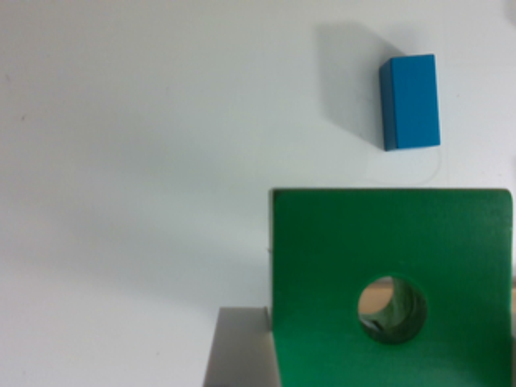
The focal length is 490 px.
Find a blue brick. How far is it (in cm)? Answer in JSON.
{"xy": [407, 76], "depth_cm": 32.6}
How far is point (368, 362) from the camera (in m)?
0.105
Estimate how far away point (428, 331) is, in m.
0.105
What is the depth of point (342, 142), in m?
0.355
